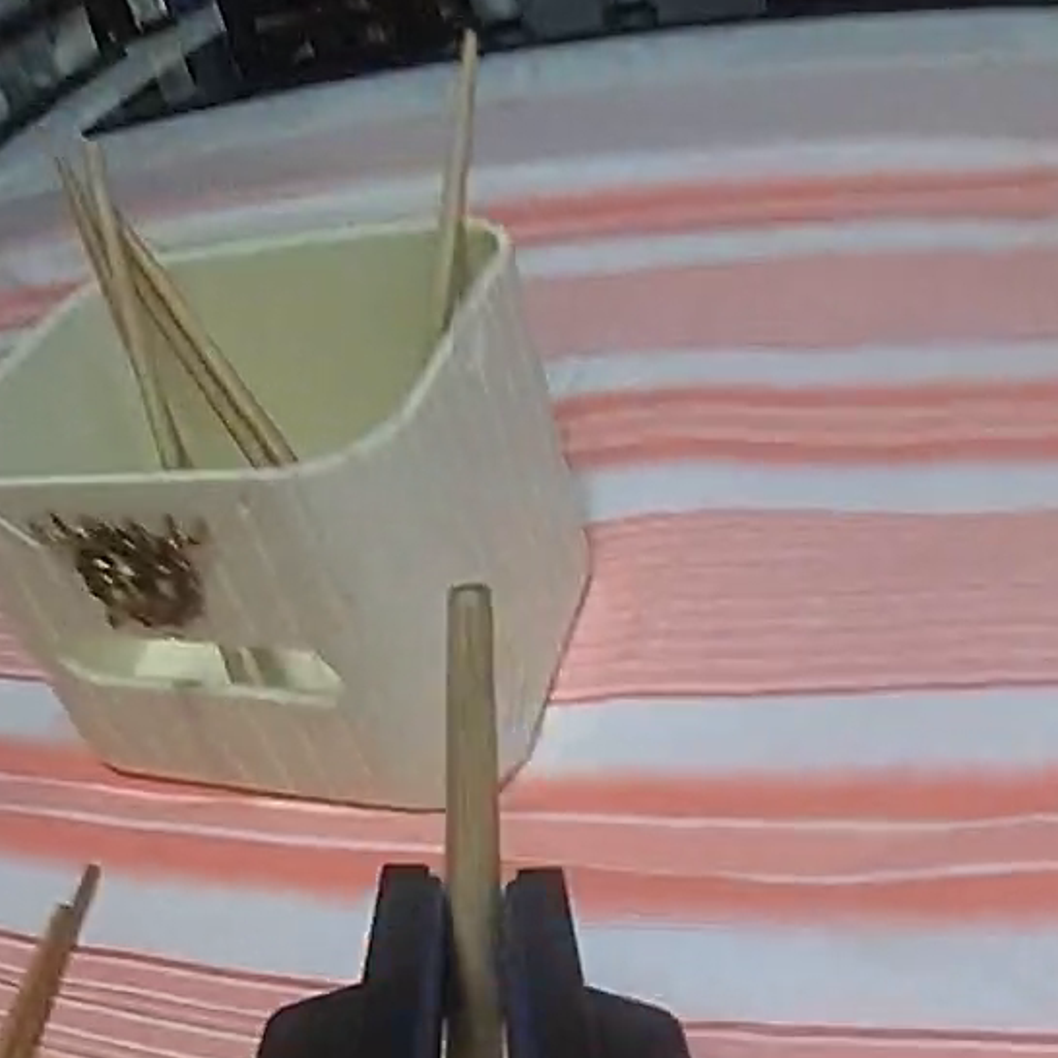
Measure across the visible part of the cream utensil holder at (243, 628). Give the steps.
Physical span ≈ 17.2 cm
Edge pixels: (7, 607), (564, 462)
Apparent span = √((564 - 7)² + (607 - 462)²) = 576 px
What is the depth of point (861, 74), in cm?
57.1
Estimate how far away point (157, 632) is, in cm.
31.9
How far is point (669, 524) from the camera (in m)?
0.406
